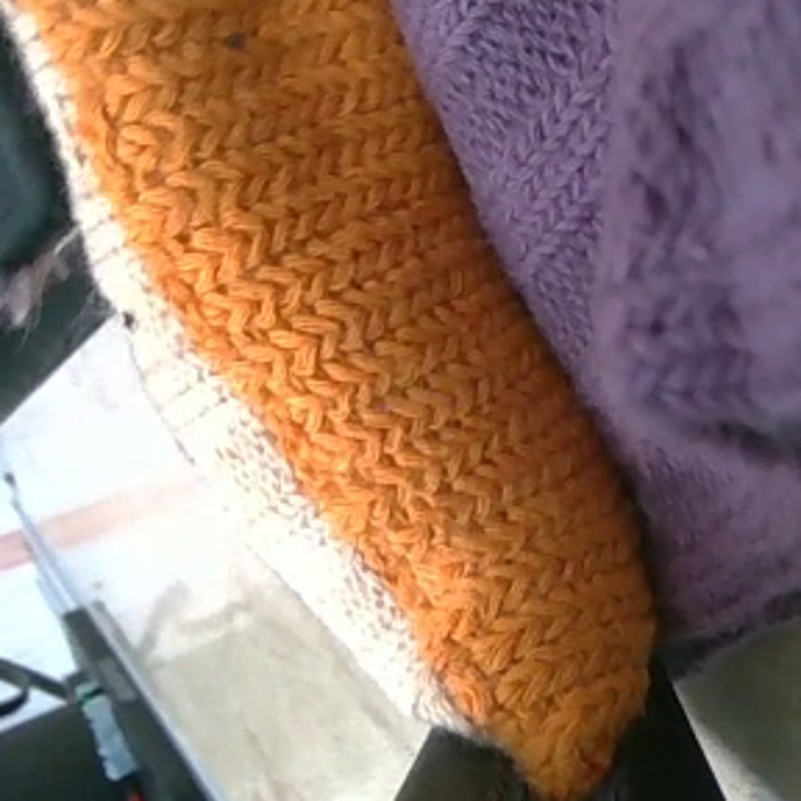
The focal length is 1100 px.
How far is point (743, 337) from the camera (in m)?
0.065
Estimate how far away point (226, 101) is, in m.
0.075
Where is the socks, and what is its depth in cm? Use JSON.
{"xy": [304, 254], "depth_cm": 7.7}
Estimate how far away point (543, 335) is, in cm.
8.5
